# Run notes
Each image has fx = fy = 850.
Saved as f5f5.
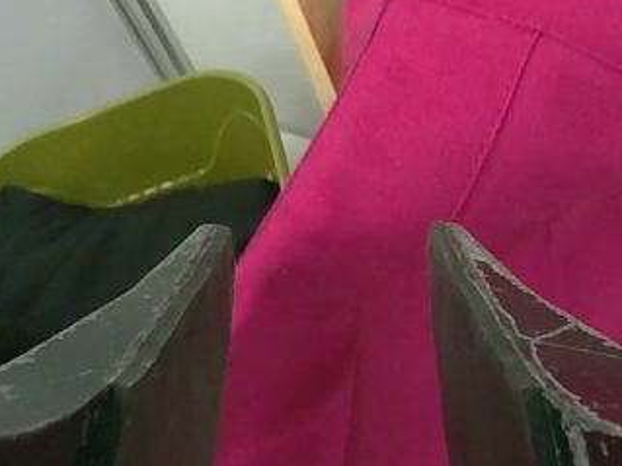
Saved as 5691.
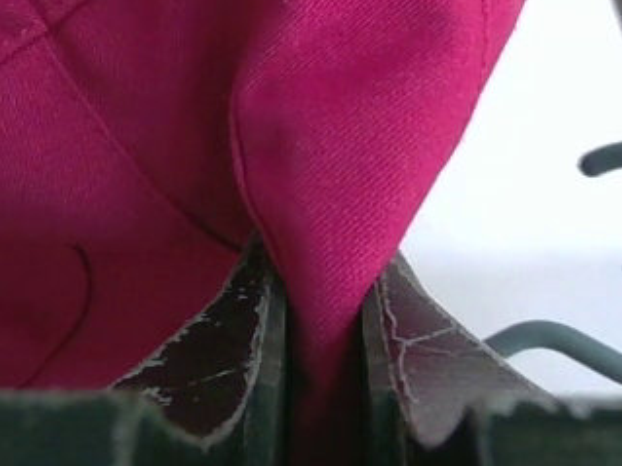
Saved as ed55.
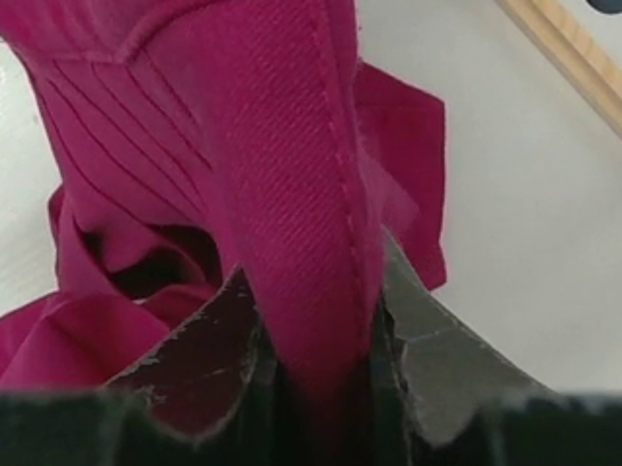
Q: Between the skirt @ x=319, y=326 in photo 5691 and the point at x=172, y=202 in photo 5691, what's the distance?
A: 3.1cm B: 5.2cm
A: B: 5.2cm
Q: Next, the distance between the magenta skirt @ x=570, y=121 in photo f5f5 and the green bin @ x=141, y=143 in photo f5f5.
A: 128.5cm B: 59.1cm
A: B: 59.1cm
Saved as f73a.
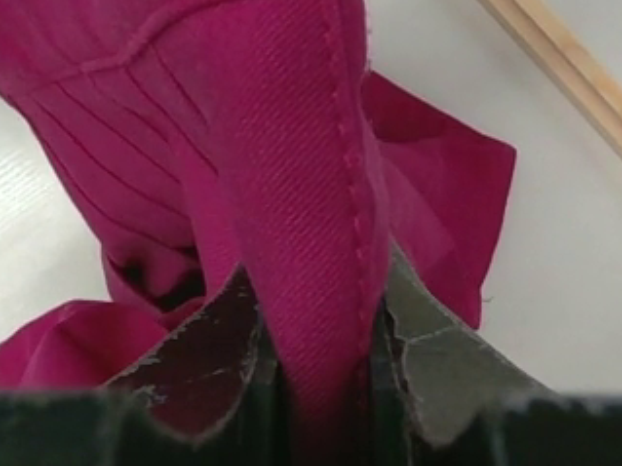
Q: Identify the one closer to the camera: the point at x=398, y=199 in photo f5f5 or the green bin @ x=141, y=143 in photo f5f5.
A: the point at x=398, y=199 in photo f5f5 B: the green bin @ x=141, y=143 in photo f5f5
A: A: the point at x=398, y=199 in photo f5f5
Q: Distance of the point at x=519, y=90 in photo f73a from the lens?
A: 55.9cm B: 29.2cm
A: A: 55.9cm
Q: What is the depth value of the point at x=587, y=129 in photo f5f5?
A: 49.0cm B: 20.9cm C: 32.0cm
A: B: 20.9cm
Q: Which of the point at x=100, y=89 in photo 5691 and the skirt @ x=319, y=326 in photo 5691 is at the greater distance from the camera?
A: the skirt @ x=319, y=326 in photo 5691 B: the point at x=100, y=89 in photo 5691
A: B: the point at x=100, y=89 in photo 5691
